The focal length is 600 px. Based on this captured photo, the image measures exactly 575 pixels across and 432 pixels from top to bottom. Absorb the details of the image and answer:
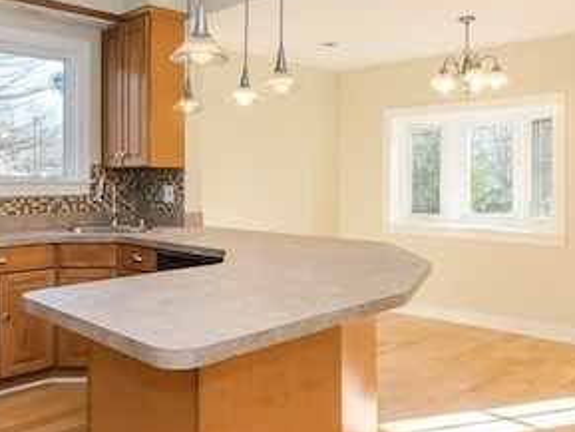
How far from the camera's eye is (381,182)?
573cm

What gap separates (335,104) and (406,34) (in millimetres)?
1629

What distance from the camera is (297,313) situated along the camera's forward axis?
1.54m

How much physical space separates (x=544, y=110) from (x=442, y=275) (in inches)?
63.5

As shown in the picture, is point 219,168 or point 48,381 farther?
point 219,168

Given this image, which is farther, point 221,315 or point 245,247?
point 245,247

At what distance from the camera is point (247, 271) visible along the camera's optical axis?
219 centimetres

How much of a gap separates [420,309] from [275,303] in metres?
4.03

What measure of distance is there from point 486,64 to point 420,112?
2.29 ft

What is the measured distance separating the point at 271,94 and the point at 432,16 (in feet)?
5.82

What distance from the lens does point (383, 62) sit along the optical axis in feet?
18.1

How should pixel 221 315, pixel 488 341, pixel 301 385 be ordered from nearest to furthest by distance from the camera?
pixel 221 315, pixel 301 385, pixel 488 341

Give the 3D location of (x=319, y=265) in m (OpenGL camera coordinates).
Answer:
(0.12, -0.19, -2.30)

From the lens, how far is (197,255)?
3.03m

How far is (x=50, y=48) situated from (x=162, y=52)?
800 mm

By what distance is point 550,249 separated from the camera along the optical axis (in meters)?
4.69

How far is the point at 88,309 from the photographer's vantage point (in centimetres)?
159

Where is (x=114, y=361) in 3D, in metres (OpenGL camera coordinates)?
(-0.53, -0.44, -1.83)

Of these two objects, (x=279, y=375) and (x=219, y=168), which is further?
(x=219, y=168)

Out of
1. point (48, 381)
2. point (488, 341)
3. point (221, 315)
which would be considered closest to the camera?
point (221, 315)

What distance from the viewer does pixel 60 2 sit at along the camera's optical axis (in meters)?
3.69

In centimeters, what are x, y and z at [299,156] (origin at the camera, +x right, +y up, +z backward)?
(10, 58, -562)

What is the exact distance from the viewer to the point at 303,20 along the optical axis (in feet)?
13.0
